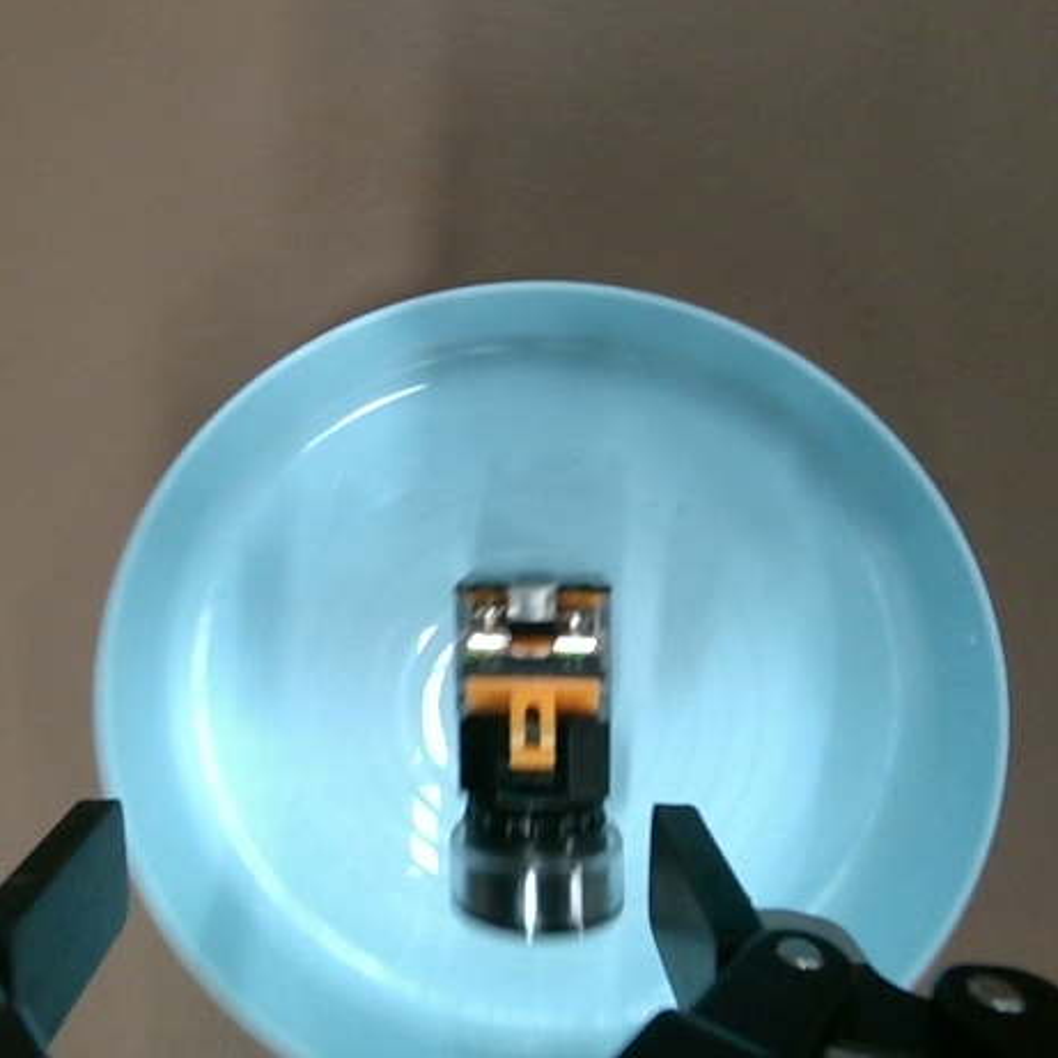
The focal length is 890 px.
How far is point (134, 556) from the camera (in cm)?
18.8
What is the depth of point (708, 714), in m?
0.19
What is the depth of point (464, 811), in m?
0.18
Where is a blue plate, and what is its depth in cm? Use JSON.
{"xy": [808, 689], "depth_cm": 18.5}
